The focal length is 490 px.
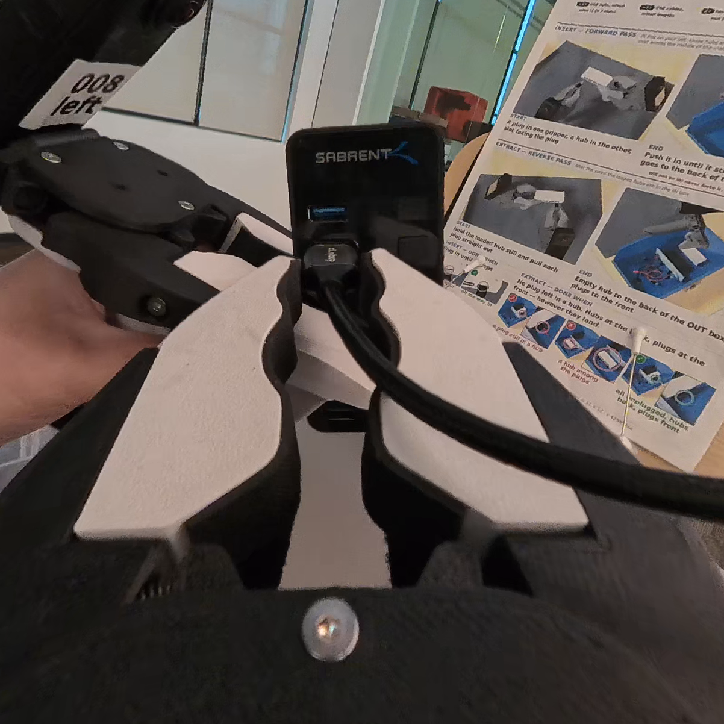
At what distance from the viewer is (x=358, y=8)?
9.688 ft

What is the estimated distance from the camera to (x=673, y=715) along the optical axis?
51mm

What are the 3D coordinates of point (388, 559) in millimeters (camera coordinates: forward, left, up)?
(415, -19, -153)

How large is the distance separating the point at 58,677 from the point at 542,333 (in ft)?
1.435

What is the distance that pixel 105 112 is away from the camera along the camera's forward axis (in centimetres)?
242.8

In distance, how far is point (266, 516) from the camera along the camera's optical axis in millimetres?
75

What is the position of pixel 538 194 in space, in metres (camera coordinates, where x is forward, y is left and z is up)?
(0.454, -0.168, 0.161)

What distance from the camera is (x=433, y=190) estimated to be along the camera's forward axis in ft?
0.491

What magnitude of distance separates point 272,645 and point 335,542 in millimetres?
383

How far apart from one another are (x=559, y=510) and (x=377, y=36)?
3825 mm

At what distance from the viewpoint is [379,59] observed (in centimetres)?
319.8

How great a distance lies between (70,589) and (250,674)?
0.025 meters

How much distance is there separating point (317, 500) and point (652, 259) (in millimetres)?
349

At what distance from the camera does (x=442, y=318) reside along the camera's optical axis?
0.337 feet

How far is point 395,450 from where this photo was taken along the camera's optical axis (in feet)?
0.252

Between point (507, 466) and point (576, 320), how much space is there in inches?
15.49

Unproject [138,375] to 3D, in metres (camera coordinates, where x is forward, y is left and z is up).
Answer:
(0.087, 0.041, -0.002)

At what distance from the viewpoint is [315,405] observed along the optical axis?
160mm
